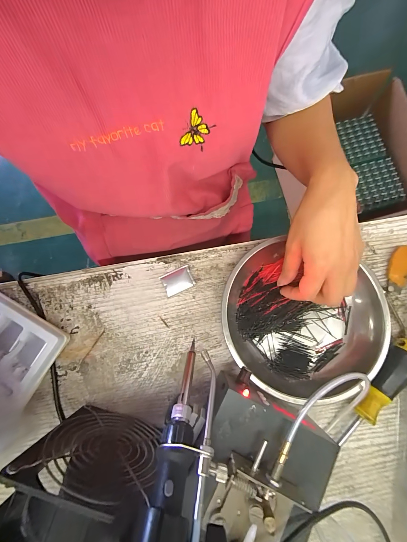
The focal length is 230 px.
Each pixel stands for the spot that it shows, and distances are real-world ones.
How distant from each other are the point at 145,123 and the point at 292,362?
0.993 ft

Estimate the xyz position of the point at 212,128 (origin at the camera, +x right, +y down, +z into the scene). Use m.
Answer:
(0.009, -0.139, 0.221)

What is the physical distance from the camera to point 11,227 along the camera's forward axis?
92.4cm

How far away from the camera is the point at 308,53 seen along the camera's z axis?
217 millimetres

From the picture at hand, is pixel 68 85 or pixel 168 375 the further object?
pixel 168 375

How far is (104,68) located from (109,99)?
2.0cm

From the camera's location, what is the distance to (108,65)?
0.18 meters

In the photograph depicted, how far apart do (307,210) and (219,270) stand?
126 mm

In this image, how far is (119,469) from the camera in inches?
7.37

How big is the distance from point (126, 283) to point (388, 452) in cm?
37.1

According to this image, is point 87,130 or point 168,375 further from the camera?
point 168,375

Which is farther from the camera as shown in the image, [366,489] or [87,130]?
[366,489]

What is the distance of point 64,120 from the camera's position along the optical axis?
0.19 m

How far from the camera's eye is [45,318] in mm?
288

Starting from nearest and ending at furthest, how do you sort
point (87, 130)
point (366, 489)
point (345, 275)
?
point (87, 130), point (345, 275), point (366, 489)

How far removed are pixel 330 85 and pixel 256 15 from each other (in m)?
0.14

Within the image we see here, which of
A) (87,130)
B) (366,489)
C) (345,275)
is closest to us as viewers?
(87,130)

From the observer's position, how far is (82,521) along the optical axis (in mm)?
149

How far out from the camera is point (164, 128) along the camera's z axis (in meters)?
0.21

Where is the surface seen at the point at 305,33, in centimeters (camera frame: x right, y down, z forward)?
(9.2, -21.4, 20.5)

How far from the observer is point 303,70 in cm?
22.7

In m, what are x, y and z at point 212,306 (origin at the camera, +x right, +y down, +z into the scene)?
(0.011, 0.047, 0.295)

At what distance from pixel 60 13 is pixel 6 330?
0.30m
